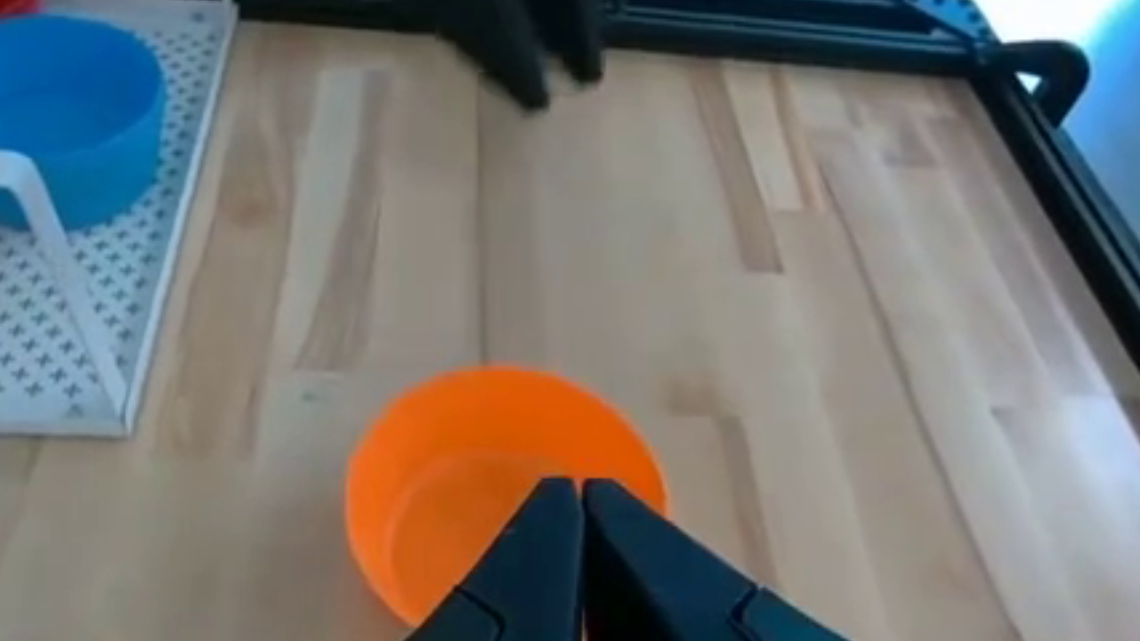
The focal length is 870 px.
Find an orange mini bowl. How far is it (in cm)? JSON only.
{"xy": [500, 425], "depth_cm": 36.5}
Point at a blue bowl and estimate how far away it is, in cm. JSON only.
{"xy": [36, 86], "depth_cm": 45.7}
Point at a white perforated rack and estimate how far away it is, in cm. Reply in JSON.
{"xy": [6, 345], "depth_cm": 38.4}
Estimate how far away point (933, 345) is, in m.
0.454
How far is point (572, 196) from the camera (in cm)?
49.4
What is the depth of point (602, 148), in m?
0.523
